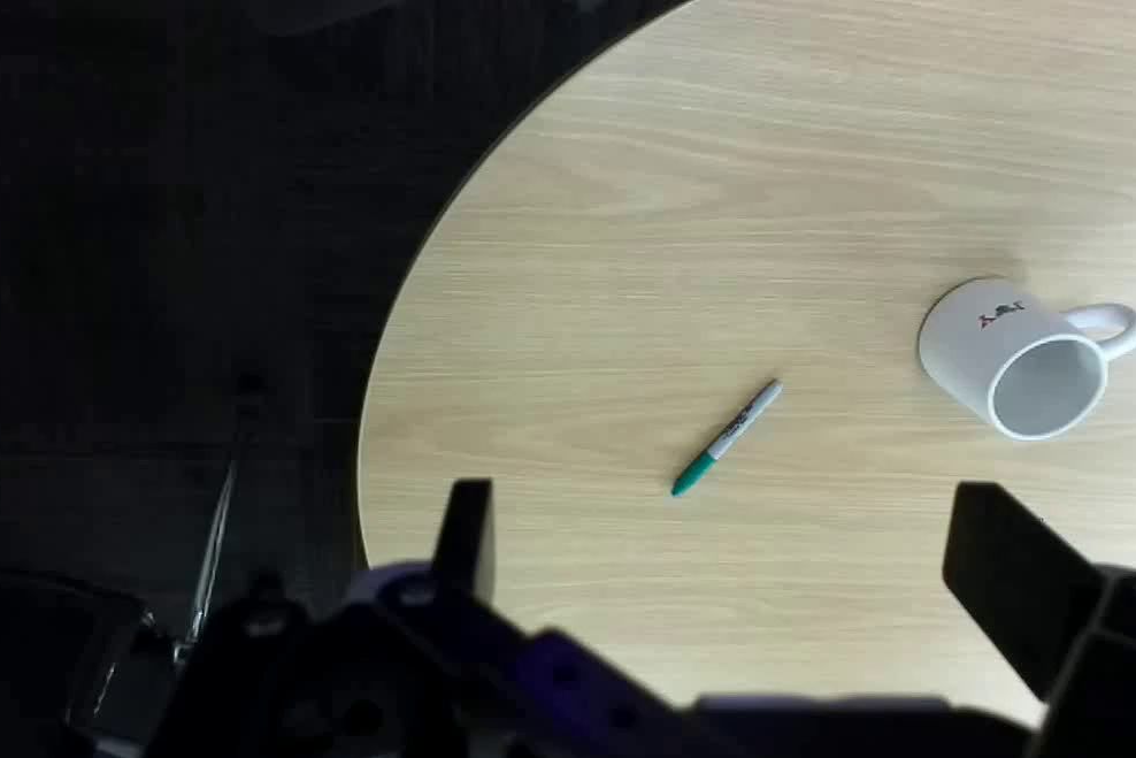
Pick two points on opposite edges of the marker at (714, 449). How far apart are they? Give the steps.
True span ≈ 13.0 cm
Edge pixels: (672, 494), (779, 383)
Span in the image = √((779 − 672)² + (494 − 383)²) = 154 px
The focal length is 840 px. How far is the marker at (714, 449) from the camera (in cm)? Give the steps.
Distance from the camera = focal length × true span ÷ span in the image = 840 × 13.0 ÷ 154 = 70.9 cm
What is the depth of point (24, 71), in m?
1.22
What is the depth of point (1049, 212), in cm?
66.4
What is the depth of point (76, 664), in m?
1.04
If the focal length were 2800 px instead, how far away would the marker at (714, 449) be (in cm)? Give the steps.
Distance from the camera = focal length × true span ÷ span in the image = 2800 × 13.0 ÷ 154 = 236.4 cm
